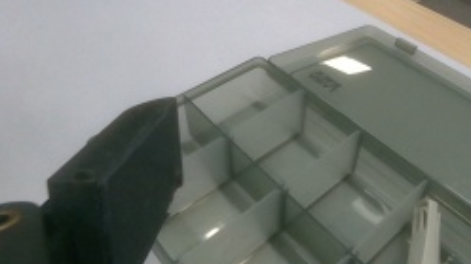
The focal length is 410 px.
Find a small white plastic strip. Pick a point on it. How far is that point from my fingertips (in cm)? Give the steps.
Where the fingertips would meet: at (328, 117), depth ≈ 11.2 cm
Small white plastic strip: at (422, 253), depth ≈ 20.7 cm
Forward = object depth − fingertip depth = 20.7 − 11.2 = 9.5 cm
Right of the fingertips ≈ 5.5 cm
Down from the fingertips ≈ 7.4 cm
Distance = √(forward² + right² + down²) = √(9.5² + 5.5² + 7.4²) = 13.2 cm
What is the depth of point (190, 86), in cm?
33.2
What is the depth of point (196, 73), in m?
0.344
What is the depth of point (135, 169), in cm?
6.5
